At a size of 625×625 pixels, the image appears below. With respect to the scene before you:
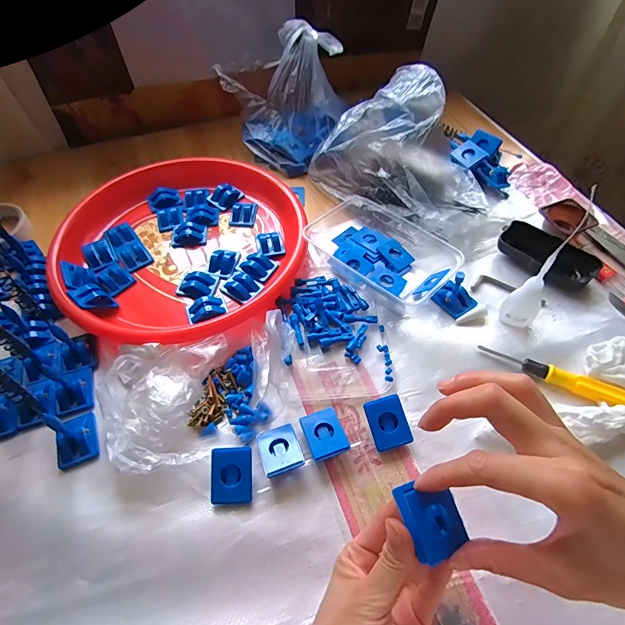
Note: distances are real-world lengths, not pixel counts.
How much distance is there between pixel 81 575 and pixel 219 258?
0.330 metres

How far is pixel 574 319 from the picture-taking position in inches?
16.90

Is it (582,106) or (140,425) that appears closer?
(140,425)

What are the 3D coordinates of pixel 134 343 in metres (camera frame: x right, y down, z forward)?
(-0.178, 0.031, 0.390)

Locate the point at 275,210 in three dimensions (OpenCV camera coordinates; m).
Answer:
(-0.050, -0.138, 0.526)

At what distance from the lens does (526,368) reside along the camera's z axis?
0.390 meters

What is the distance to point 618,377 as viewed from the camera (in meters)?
0.369

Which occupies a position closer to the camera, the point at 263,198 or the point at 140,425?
the point at 140,425

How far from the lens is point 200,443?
1.149ft

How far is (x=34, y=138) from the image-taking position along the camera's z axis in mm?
629

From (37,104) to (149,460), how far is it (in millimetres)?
606

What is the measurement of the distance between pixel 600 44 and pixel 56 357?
1232 mm

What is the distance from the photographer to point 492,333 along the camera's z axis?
42.4 centimetres

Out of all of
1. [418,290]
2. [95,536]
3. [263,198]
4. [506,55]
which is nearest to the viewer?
[95,536]

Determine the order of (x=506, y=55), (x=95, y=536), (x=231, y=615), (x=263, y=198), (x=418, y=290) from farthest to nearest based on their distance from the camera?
(x=506, y=55), (x=263, y=198), (x=418, y=290), (x=95, y=536), (x=231, y=615)

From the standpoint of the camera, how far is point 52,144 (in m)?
0.653

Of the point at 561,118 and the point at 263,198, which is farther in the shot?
the point at 561,118

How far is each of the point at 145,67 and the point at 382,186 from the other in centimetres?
44.9

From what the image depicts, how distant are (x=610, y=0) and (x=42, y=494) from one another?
1258 mm

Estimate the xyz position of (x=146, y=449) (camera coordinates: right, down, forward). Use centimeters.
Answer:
(-13.9, 11.5, 32.6)

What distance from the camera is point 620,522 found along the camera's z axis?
188mm

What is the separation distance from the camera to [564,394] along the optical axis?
15.01 inches

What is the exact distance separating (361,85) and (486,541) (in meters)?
0.793
